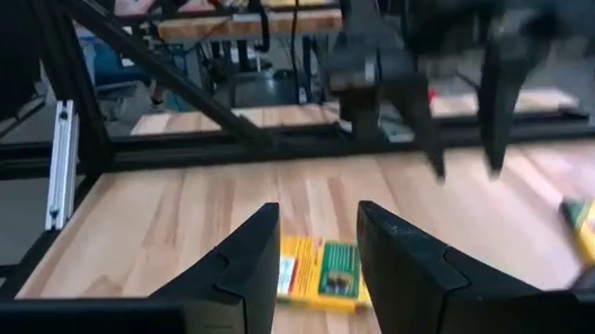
Kindly provide the distance between the point at 81,140 and the point at 241,154.
A: 200 mm
B: 117 mm
=> A
Which has the lower depth value, the point at 341,150 or the point at 124,204?
A: the point at 341,150
B: the point at 124,204
=> B
Tell me the distance from the camera to the point at 197,287.
A: 61 mm
B: 13 mm
C: 36 mm
D: 21 mm
=> A
Distance, the point at 341,150 to the point at 124,204?
A: 278 mm
B: 134 mm
=> A
does the point at 241,154 exceed 770 mm in distance from the camera
A: No
B: Yes
=> A
